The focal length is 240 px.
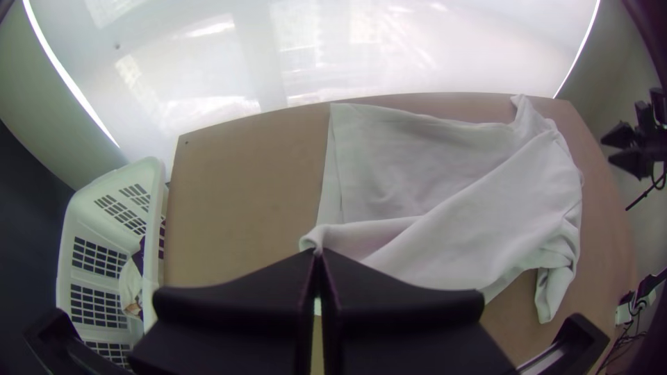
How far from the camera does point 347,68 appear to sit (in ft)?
1.94

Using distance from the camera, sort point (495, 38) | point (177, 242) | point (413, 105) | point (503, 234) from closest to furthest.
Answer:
point (503, 234), point (177, 242), point (413, 105), point (495, 38)

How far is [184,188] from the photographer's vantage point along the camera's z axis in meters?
0.35

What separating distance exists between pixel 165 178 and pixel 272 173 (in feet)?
0.63

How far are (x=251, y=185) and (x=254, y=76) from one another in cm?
37.3

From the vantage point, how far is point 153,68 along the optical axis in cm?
44.6

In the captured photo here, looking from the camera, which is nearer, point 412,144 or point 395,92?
point 412,144

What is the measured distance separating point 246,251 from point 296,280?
10.04 inches

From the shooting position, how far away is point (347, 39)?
51.4 cm

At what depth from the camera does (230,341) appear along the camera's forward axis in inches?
1.46

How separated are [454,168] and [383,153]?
118 millimetres

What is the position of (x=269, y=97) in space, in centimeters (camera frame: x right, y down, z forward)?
(-13.3, -26.9, 63.5)

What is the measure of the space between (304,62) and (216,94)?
10.05 inches

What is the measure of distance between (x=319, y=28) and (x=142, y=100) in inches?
20.43

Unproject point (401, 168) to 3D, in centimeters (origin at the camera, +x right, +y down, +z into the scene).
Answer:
(12.6, -3.6, 34.1)

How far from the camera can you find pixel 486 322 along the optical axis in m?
0.23

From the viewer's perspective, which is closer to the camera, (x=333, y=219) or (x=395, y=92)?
(x=333, y=219)

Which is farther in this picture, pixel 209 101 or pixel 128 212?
pixel 209 101

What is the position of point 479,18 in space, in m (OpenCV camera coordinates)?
(0.475, -0.507, 0.432)

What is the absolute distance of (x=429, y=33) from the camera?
0.50 meters

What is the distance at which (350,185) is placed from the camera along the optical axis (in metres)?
0.33

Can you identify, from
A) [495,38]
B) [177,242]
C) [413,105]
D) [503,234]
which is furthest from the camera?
[495,38]

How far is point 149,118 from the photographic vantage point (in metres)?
0.57
